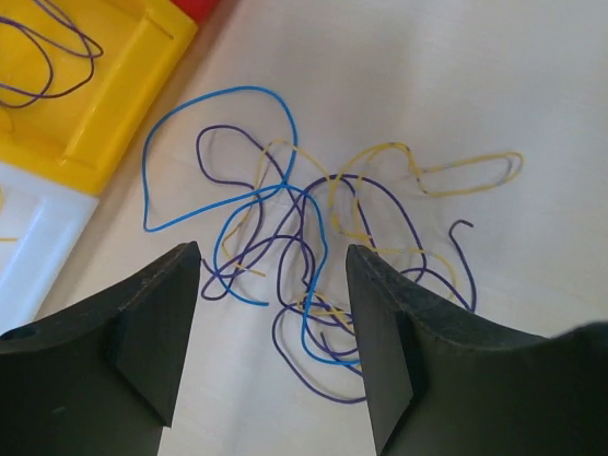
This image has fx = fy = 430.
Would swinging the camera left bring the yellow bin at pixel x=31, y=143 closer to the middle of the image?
yes
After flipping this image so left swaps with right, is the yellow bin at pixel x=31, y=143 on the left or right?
right
